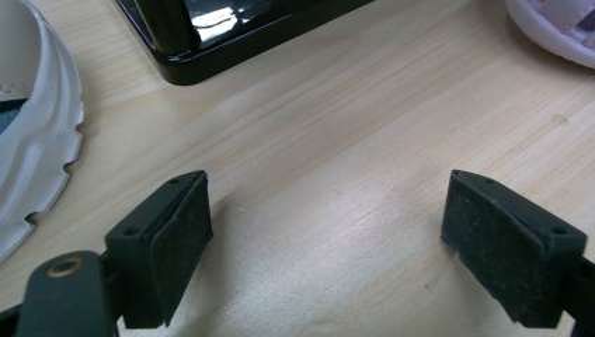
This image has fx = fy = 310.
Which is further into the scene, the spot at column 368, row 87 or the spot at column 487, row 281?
spot at column 368, row 87
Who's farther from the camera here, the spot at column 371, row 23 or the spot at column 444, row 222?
spot at column 371, row 23
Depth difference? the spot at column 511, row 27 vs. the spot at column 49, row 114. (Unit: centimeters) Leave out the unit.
5.1
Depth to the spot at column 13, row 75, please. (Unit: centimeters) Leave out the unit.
9.6
